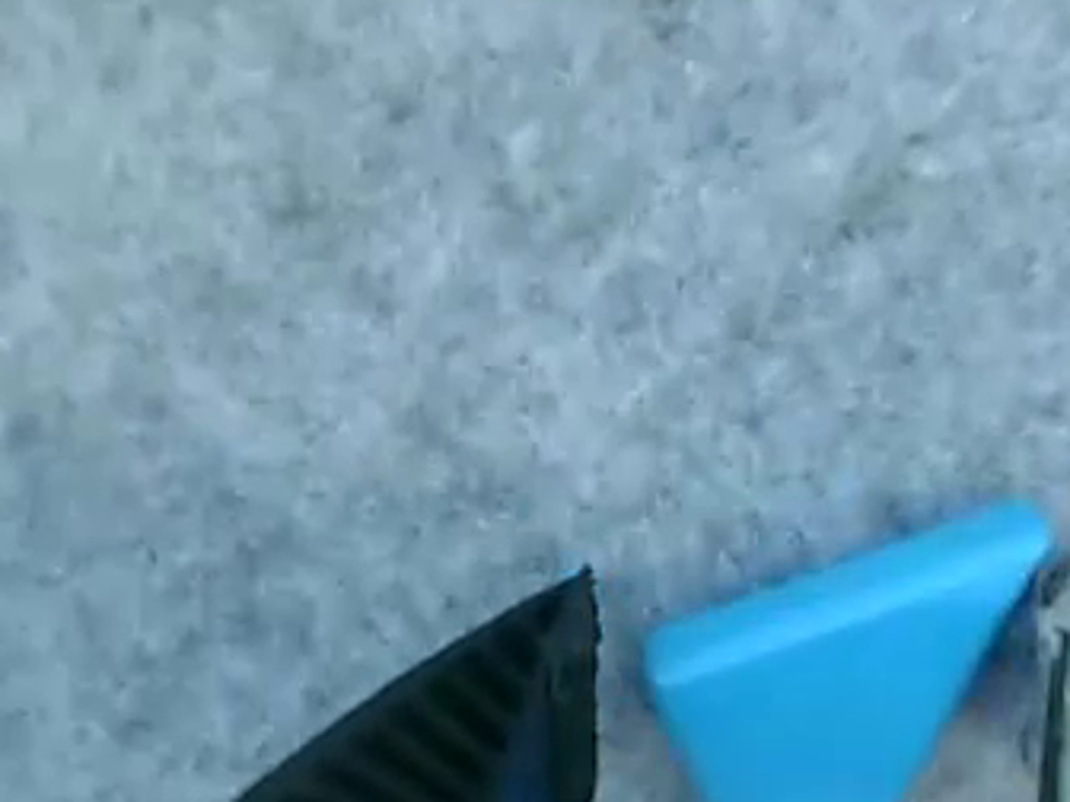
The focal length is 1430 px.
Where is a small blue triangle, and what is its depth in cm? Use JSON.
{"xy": [813, 701], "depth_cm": 11.5}
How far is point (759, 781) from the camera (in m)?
0.118
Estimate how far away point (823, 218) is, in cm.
10.9
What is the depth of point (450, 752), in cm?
10.1
